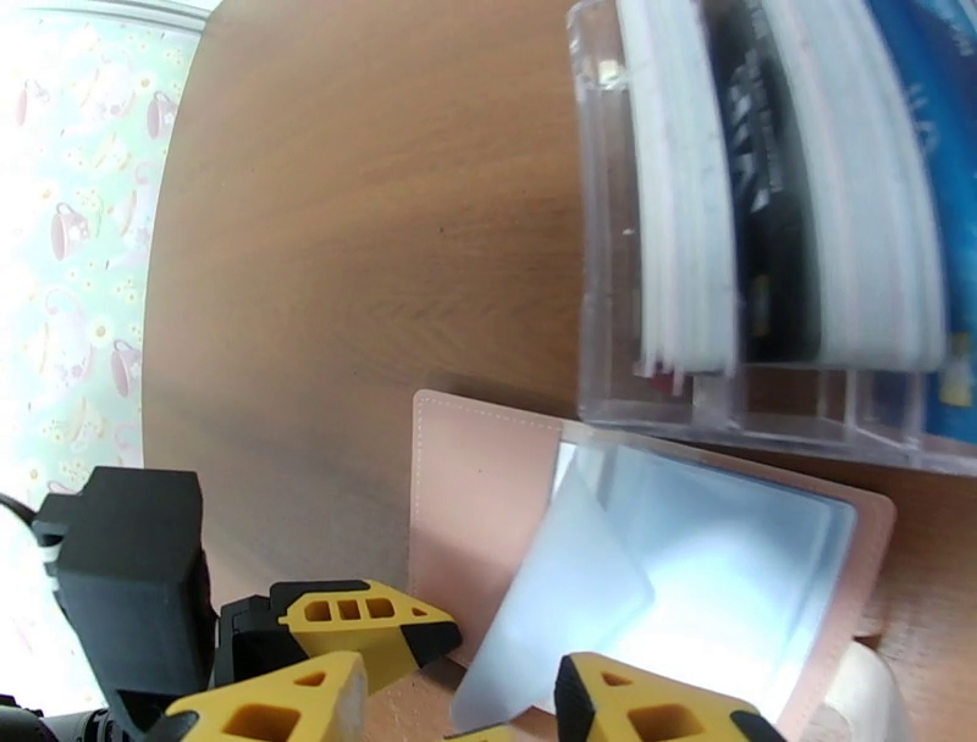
Input: If this image were rotated a full 360 degrees, on which side of the wallet at (x=472, y=513) would the black book at (x=757, y=184) be, right or left?
1) right
2) left
Output: 1)
Input: If a divider were set up midway between the black book at (x=757, y=184) and the wallet at (x=472, y=513), which compartment would the wallet at (x=472, y=513) end up in, from the camera's view: right or left?
1) right
2) left
Output: 2)
Input: If a sensor reports each object's distance from the lens in meters, which reading would be lower, the wallet at (x=472, y=513) or the black book at (x=757, y=184)?
1) the black book
2) the wallet
Output: 1)
Input: If the lens is focused on the wallet at (x=472, y=513), should I tell the photographer to turn the focus farther or nearer to sharpen the black book at (x=757, y=184)?
1) farther
2) nearer
Output: 2)
Input: Treating the picture as a map oriented with north at the top, which is further south: the wallet at (x=472, y=513) or the black book at (x=757, y=184)?
1) the black book
2) the wallet
Output: 2)
